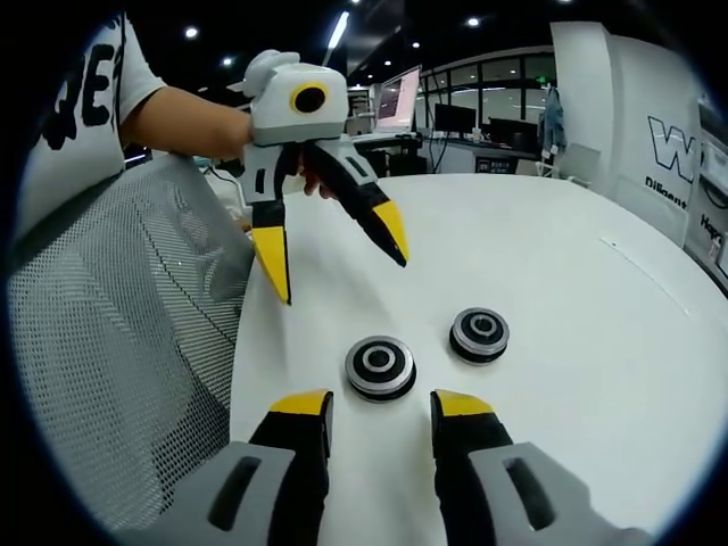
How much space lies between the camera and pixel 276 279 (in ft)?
0.435

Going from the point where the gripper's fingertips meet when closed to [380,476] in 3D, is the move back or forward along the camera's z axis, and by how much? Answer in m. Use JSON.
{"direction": "back", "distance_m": 0.029}

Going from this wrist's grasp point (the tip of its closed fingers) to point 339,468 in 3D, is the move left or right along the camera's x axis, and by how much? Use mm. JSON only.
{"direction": "left", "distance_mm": 23}

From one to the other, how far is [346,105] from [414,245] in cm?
18.5

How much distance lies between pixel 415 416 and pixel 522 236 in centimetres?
30.6

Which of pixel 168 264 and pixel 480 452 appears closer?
pixel 480 452

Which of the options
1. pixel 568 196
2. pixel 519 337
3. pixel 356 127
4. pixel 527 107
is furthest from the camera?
pixel 356 127

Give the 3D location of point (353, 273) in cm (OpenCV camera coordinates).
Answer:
(-2.2, -0.6, 25.1)

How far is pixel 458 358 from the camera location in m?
0.157

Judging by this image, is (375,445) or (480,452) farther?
(375,445)

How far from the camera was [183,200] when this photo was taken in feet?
0.732

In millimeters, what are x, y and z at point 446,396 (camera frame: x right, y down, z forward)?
(32, 52, 95)

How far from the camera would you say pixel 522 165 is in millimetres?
1757

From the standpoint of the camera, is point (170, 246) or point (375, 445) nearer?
point (375, 445)

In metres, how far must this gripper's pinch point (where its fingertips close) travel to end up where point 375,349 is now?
0.028

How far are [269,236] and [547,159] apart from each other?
2509 millimetres

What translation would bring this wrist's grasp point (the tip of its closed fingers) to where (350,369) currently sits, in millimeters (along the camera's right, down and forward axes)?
(-18, -8, 12)

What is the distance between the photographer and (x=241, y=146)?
0.586ft

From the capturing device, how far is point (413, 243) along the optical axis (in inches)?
11.71

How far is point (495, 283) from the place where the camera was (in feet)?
0.730

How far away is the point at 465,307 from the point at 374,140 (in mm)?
629

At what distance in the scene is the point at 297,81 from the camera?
0.117 meters

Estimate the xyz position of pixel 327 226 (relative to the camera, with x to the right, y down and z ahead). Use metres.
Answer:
(-0.072, -0.081, 0.357)

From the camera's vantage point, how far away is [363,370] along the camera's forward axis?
136 millimetres

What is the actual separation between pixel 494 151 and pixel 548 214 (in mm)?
1727

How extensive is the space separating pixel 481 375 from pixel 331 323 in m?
0.123

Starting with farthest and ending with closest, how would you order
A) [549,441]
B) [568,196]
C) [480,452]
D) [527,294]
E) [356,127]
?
[356,127]
[568,196]
[527,294]
[549,441]
[480,452]
